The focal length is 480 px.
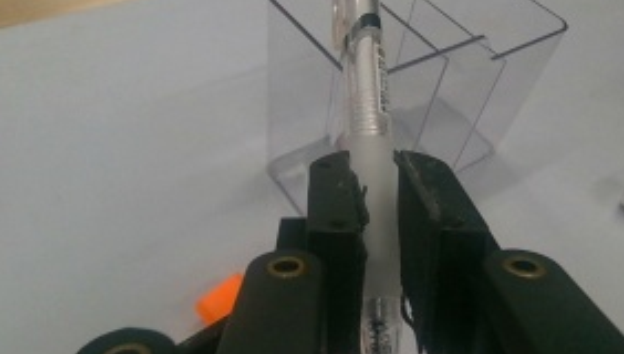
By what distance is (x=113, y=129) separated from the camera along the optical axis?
0.874 ft

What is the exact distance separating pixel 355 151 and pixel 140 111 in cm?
19.7

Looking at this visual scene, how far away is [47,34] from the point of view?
31.5 centimetres

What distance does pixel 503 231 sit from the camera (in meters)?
0.244

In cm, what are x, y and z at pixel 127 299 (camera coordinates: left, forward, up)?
(7.9, 20.5, -5.2)

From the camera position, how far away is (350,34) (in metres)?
0.149

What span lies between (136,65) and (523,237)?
0.248 metres

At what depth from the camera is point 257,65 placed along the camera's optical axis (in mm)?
313

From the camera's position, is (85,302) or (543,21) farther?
(543,21)

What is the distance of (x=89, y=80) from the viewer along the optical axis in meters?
0.290

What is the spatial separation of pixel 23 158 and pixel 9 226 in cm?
4.3

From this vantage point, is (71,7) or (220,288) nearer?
(220,288)

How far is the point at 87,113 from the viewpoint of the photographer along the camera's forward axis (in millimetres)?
272

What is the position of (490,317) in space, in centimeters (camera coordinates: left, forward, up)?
(-2.6, 6.9, -2.0)

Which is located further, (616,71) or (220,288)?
(616,71)

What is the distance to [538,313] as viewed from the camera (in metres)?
0.061

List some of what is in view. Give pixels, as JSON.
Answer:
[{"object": "clear three-compartment plastic organiser box", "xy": [432, 63]}, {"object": "slim transparent ballpoint pen", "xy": [366, 87]}]

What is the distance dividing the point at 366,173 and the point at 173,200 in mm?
154
